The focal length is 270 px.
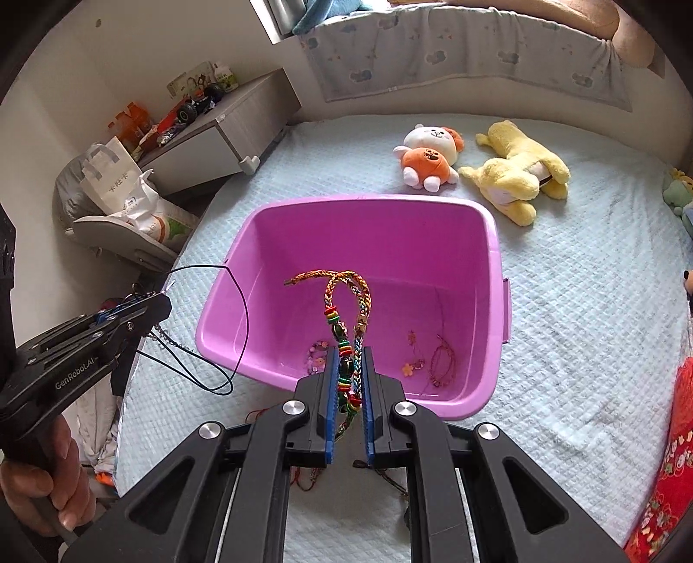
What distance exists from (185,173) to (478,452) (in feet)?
3.394

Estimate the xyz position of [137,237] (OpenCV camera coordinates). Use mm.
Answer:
(-671, -185, 638)

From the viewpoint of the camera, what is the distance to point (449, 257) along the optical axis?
380 mm

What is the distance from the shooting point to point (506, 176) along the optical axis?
414 mm

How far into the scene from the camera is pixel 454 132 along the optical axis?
0.532 m

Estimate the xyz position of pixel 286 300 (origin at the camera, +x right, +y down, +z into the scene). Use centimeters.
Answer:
(-11.7, 0.9, 49.4)

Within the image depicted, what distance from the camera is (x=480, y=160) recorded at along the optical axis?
0.560 metres

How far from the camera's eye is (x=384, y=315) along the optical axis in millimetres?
459

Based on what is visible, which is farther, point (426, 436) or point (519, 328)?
point (519, 328)

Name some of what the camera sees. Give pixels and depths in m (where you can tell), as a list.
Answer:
- glossy smooth plastic tub [490, 269]: 0.249 m
- braided cord bracelet [347, 303]

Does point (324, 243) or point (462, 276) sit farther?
point (324, 243)

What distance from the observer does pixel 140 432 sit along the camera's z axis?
18.87 inches

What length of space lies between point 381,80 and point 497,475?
39.92 inches

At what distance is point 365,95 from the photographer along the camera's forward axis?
0.761 m

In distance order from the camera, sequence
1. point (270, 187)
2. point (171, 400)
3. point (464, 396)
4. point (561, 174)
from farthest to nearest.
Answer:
point (270, 187) → point (171, 400) → point (561, 174) → point (464, 396)

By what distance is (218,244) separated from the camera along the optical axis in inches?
26.88

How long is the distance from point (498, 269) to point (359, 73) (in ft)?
2.845

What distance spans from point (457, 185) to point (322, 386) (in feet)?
1.940
